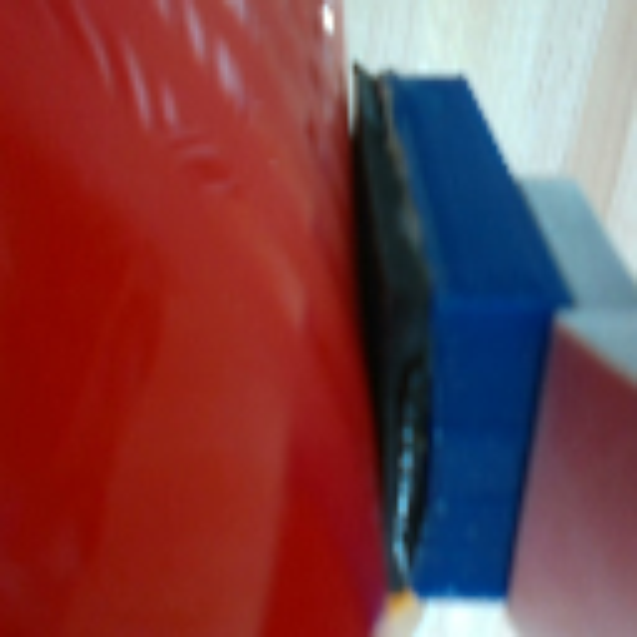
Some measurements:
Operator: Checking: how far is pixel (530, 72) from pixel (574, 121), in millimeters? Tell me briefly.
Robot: About 37 mm.
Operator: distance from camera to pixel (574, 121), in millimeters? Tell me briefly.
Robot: 364 mm from the camera.
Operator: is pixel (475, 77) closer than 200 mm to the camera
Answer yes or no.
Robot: No
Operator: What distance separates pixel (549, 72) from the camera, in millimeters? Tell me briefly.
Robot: Roughly 354 mm.
